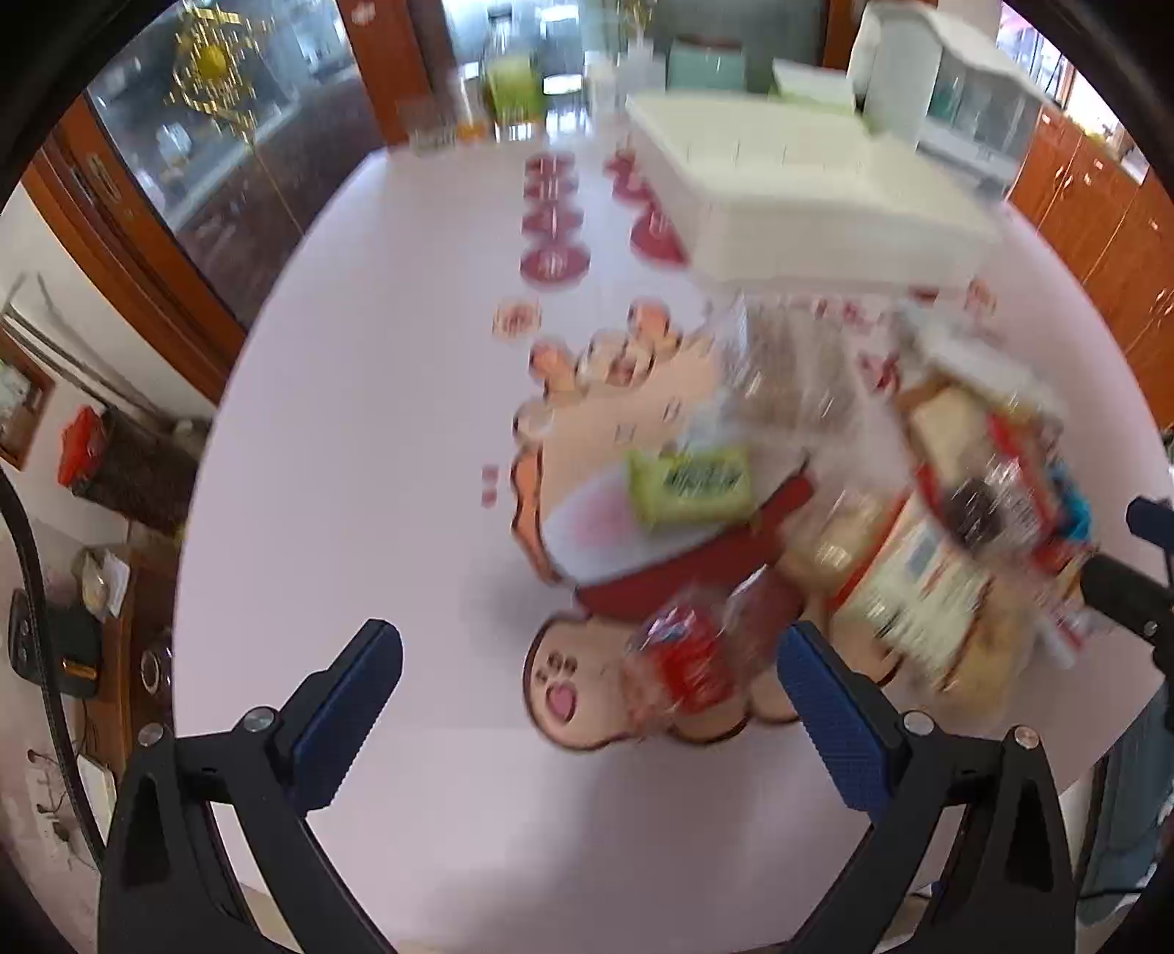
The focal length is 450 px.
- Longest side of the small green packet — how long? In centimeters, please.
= 6.2
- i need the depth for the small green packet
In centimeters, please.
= 22.0
